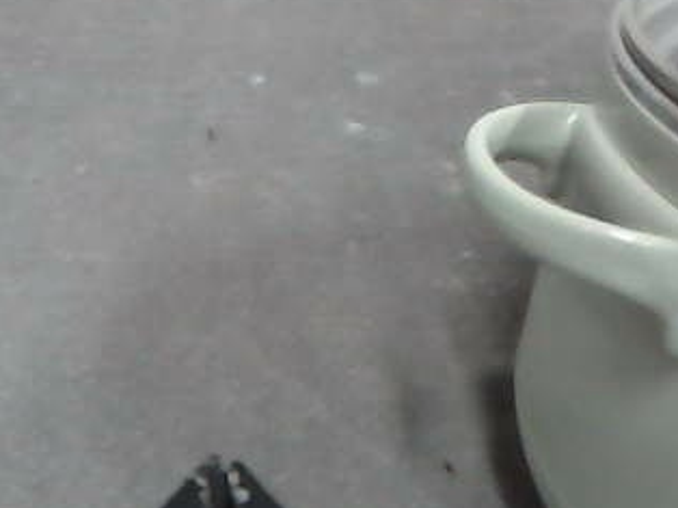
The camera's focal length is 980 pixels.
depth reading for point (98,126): 20 inches.
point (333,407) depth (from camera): 13 inches.
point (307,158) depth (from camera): 19 inches.
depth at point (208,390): 13 inches.
